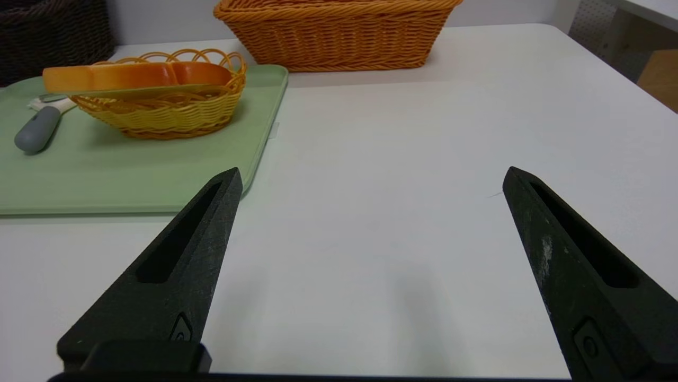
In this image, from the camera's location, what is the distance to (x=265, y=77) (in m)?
0.44

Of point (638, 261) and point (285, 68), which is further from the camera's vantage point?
point (285, 68)

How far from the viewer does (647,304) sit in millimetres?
67

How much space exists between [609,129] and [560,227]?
1.034ft

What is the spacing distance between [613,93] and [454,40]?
227mm

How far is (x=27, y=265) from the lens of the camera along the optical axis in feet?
0.80

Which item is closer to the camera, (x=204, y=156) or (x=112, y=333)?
(x=112, y=333)

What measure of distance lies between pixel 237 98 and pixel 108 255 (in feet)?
0.58

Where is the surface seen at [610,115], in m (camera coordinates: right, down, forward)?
(0.268, -0.078, 0.339)

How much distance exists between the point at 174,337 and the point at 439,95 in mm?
377

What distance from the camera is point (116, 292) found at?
2.70 inches

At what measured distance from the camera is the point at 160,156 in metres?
0.33

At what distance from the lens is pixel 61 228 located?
0.27m

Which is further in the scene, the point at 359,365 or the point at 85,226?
the point at 85,226

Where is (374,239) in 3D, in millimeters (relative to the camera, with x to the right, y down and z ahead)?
(23, 32, 240)

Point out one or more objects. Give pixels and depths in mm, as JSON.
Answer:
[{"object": "thick bread slice", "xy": [134, 77], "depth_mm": 277}, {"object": "small oval yellow basket", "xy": [164, 114], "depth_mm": 312}]

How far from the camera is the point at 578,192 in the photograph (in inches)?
10.32

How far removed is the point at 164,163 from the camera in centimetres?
32.0
